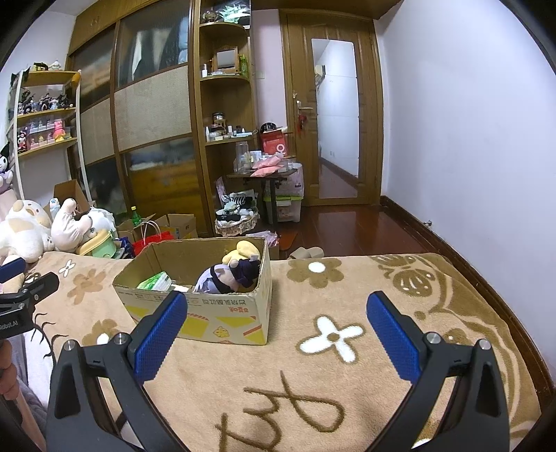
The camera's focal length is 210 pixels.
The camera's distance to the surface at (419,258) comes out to 0.45 m.
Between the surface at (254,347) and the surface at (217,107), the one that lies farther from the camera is the surface at (217,107).
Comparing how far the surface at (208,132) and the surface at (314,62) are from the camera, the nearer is the surface at (208,132).
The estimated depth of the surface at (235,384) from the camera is 0.23 m.
